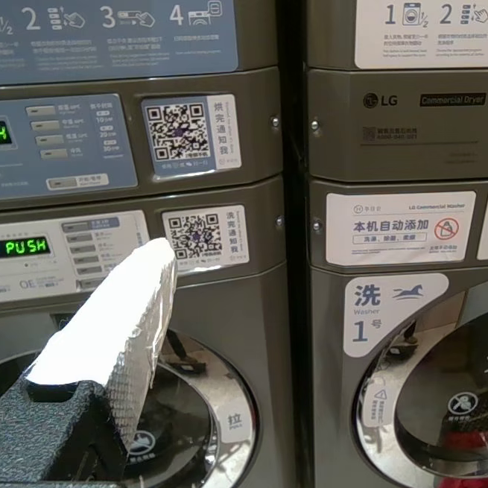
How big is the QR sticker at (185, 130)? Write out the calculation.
Physical size: about 6.5 cm
Edges: (149, 134), (209, 129)
Size in pixels = sqrt((209 - 149)^2 + (134 - 129)^2) = 60 px
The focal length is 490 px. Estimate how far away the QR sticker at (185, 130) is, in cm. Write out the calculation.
Distance = focal length * physical size / size in pixels = 490 * 6.5 / 60 = 53.1 cm
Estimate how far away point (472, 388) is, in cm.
84.3
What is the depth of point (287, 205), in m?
0.686
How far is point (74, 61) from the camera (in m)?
0.476
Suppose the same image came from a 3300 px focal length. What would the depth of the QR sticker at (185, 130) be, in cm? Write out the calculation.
Distance = focal length * physical size / size in pixels = 3300 * 6.5 / 60 = 357.5 cm
